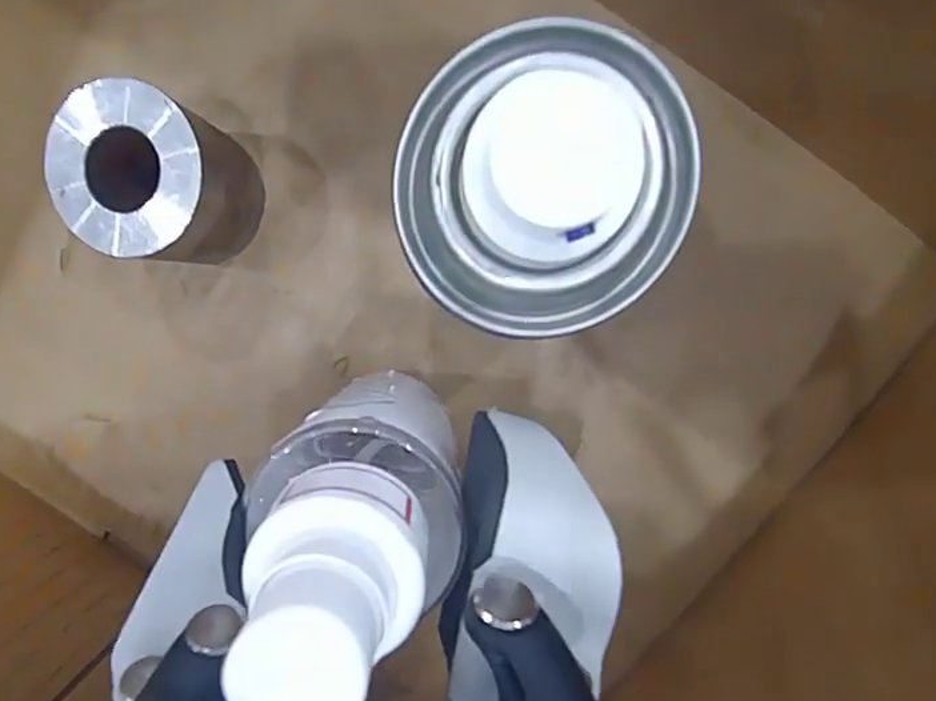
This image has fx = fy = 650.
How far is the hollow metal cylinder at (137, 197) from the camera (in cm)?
14.7
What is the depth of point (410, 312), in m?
0.193
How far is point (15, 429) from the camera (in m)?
0.224
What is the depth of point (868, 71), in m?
0.119
